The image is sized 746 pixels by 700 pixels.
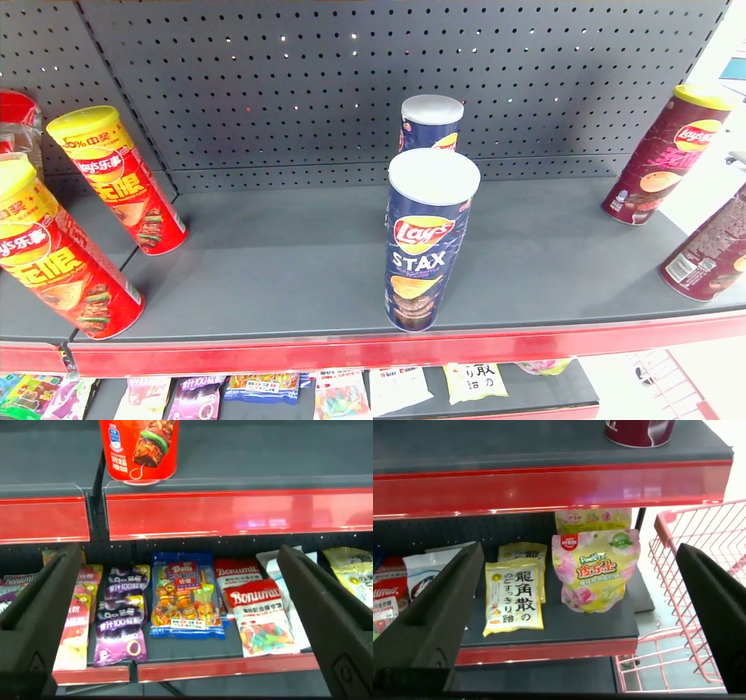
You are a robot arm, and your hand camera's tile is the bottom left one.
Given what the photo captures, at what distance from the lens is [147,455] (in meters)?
0.203

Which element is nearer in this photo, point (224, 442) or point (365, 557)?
point (224, 442)

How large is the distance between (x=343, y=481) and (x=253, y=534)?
0.090 meters

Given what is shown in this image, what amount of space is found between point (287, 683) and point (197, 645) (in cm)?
54.3

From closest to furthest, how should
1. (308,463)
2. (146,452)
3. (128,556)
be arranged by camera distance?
(146,452)
(308,463)
(128,556)

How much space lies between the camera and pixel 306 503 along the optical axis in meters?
0.237

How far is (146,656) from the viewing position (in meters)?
0.513

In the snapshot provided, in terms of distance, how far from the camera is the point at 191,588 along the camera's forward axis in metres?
0.604

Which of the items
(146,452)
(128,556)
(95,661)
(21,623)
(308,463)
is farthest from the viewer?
(128,556)

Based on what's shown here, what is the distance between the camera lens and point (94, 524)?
0.224 m

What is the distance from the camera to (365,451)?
28.8 centimetres

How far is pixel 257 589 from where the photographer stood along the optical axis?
610 millimetres

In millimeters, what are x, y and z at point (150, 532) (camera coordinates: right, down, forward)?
(-33, -24, 225)

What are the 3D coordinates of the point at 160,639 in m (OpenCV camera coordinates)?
(-0.058, 0.172, 0.542)

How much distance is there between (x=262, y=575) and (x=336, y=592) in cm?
59.2

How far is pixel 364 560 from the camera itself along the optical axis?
2.423ft

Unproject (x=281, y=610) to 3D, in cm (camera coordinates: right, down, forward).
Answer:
(20.8, 11.2, 58.5)

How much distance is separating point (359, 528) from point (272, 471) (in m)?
0.097

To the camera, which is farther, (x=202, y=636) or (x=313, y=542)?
(x=313, y=542)

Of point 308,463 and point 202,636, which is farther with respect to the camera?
point 202,636

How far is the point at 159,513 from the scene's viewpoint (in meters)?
0.221

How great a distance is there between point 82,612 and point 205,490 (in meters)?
0.436

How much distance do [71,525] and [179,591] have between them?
40.0cm
